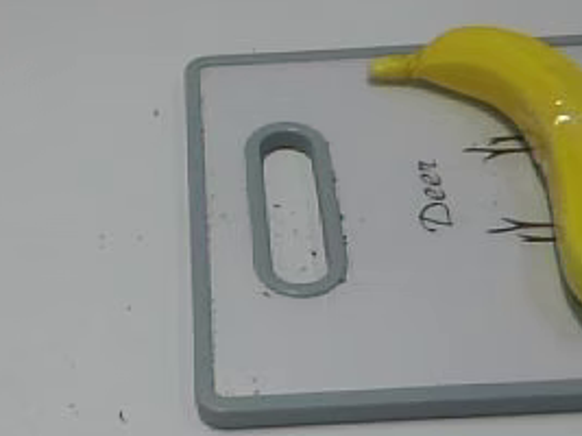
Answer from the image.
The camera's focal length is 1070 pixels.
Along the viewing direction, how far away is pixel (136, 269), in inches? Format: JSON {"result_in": 18.3}
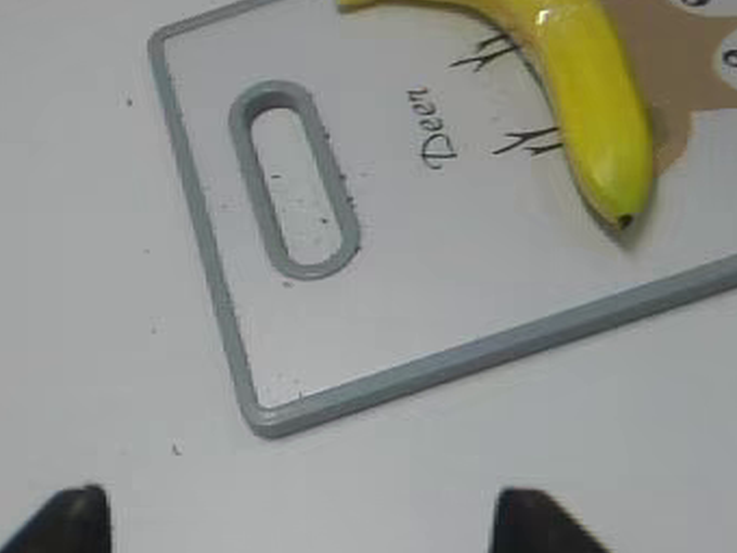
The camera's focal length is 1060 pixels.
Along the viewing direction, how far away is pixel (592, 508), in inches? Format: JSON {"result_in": 14.9}
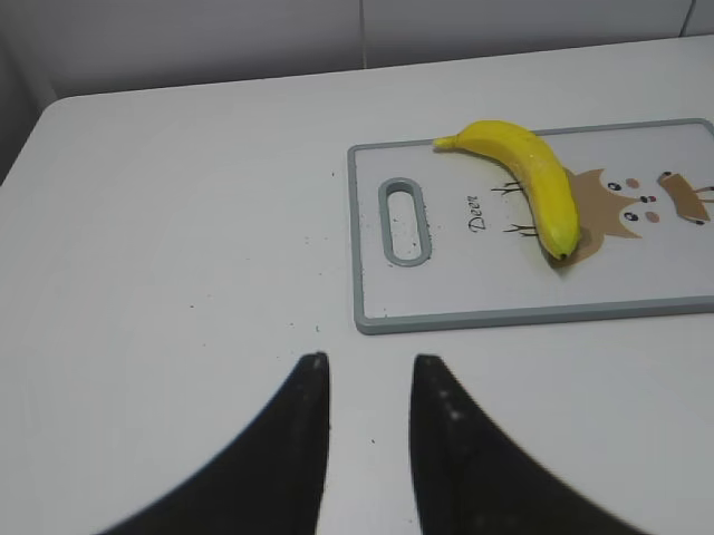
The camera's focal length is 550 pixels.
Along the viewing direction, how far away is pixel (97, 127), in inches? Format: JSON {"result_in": 24.3}
